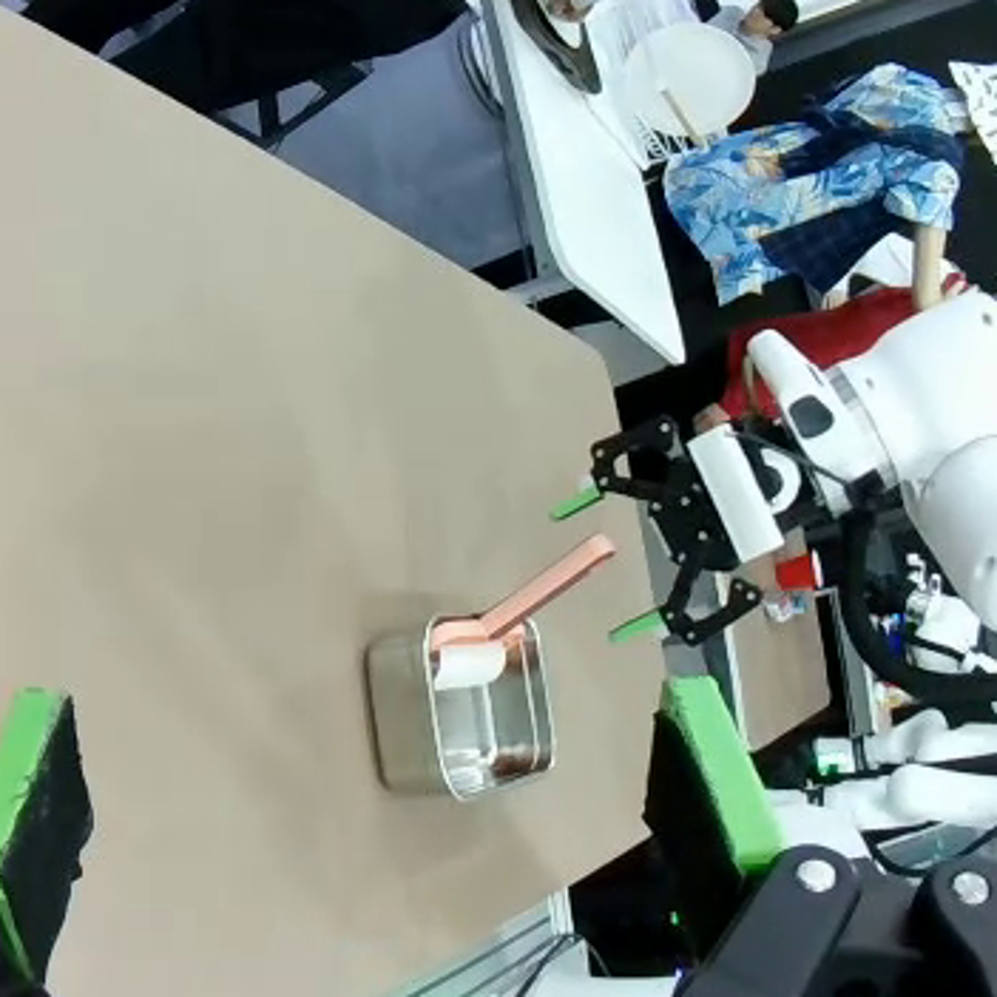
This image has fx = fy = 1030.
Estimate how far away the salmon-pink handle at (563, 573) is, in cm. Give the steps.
Physical size: about 10.7 cm
Edge pixels: (482, 633), (608, 541)
Apparent size = sqrt((608 - 482)^2 + (633 - 541)^2) = 156 px
Depth = focal length * physical size / apparent size = 1030 * 10.7 / 156 = 70.6 cm
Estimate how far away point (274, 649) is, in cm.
60.6
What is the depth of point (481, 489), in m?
0.902
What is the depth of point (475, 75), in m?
3.514
